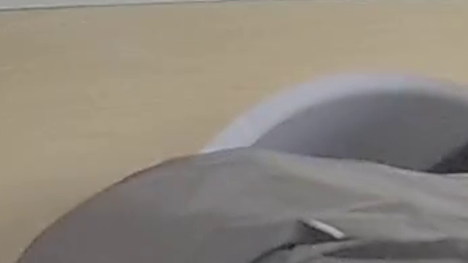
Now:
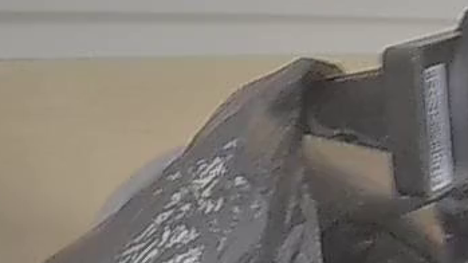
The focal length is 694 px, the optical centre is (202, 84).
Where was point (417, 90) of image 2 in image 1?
moved
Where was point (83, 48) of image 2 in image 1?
out of view
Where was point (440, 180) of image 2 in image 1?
moved
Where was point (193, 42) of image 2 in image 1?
out of view
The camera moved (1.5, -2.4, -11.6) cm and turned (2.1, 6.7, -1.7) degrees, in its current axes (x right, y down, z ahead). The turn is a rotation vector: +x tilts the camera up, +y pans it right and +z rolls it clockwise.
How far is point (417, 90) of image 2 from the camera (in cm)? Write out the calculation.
Match in image 1: it moved, so can't triangulate
Estimated depth ≈ 22.2 cm
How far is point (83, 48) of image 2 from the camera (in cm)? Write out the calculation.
Match in image 1: out of view, so can't triangulate
Estimated depth ≈ 72.2 cm
